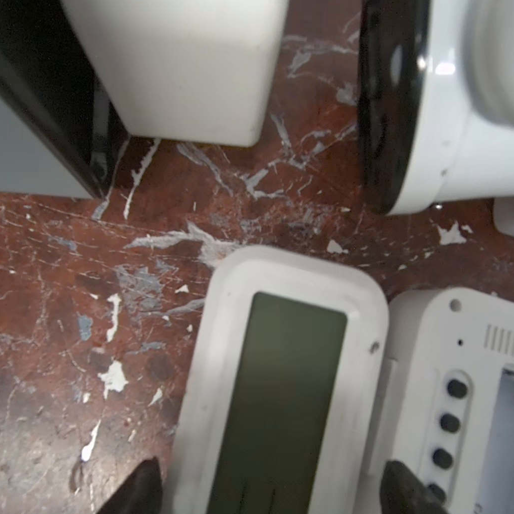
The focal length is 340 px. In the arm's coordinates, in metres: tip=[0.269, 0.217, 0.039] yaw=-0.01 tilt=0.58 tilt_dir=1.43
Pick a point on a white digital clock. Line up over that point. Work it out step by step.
White digital clock: pixel (278, 406)
Going straight down, the gripper lands at: (270, 473)
Offset right in the image ~ 0.003 m
Offset up in the image ~ 0.017 m
Image right, in the arm's axes = (cos(yaw), sin(yaw)) = (cos(-0.01), sin(-0.01)) = (1.000, -0.010)
Image up, in the arm's axes = (-sin(yaw), cos(yaw)) = (0.010, 1.000)
Move = offset right * image right + offset up * image up = 0.003 * (1.000, -0.010) + 0.017 * (0.010, 1.000) = (0.003, 0.017) m
Goal = tip + move = (0.269, 0.217) + (0.003, 0.017) = (0.272, 0.234) m
Distance to move = sqrt(0.003**2 + 0.017**2) = 0.017 m
Lined up before moving (within 0.02 m)? 0.017 < 0.02, so yes
